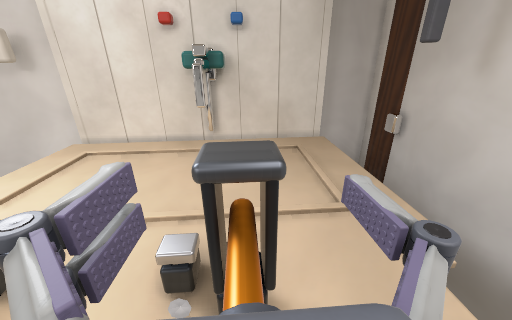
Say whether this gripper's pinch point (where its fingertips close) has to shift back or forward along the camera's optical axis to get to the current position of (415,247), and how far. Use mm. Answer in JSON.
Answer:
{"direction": "back", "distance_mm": 53}

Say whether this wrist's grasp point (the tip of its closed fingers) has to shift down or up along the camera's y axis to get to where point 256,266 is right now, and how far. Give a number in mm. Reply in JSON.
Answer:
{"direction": "down", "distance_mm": 80}

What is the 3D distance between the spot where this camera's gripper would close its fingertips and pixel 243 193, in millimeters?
600

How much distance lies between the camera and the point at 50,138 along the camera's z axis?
1.371m

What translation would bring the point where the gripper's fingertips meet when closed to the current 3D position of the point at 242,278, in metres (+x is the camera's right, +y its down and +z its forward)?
(-0.004, 0.082, 0.057)

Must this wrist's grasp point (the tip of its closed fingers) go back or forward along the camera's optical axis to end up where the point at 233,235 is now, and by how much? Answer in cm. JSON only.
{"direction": "forward", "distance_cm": 10.8}

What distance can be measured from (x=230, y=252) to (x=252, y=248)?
0.073ft

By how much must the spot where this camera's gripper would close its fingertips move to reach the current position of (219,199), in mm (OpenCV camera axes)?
(-38, 30, 143)

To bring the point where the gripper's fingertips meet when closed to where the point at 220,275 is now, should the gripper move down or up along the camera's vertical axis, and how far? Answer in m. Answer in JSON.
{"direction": "down", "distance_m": 0.126}

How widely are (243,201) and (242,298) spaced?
0.136 m

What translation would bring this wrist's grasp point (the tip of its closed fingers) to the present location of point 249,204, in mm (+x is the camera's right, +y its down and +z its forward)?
(-2, 40, 165)

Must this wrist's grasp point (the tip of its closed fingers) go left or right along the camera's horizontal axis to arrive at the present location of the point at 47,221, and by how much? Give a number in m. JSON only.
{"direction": "left", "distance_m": 0.063}

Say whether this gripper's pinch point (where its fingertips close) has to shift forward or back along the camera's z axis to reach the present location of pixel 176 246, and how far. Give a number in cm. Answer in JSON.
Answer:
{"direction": "forward", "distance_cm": 26.2}

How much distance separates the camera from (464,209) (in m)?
0.832

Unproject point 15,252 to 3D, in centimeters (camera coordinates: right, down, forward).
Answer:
(-6.9, 2.7, 6.4)

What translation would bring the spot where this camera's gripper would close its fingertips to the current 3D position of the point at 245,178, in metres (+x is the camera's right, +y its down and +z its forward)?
(-0.004, 0.000, 0.095)

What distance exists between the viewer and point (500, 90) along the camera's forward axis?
27.64 inches

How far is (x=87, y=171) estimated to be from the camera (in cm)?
89.6

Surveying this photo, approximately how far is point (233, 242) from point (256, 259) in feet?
0.100

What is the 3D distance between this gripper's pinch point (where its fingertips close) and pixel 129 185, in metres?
0.062
